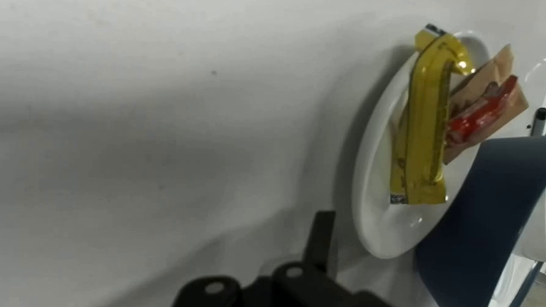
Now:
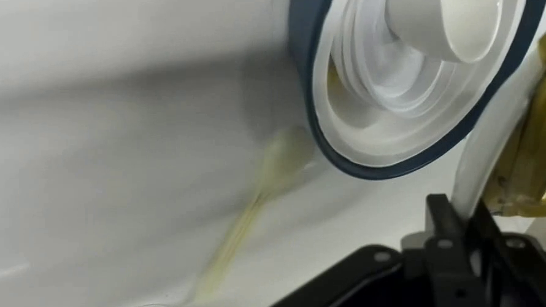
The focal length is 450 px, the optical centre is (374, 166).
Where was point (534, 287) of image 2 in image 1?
on the gripper
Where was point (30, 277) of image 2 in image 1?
out of view
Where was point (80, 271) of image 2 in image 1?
out of view
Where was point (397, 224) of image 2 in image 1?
out of view
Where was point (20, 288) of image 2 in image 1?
out of view
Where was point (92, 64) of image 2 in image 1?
out of view
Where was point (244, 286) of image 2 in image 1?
out of view
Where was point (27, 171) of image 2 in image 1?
out of view
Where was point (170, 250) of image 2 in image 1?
out of view
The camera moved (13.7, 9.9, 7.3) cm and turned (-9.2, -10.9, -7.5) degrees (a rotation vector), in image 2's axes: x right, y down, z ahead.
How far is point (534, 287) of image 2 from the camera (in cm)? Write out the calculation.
Same point in image 1: it moves with the camera, so can't triangulate
Depth ≈ 10.0 cm
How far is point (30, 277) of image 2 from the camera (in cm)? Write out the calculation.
Same point in image 1: out of view, so can't triangulate
Depth ≈ 24.2 cm
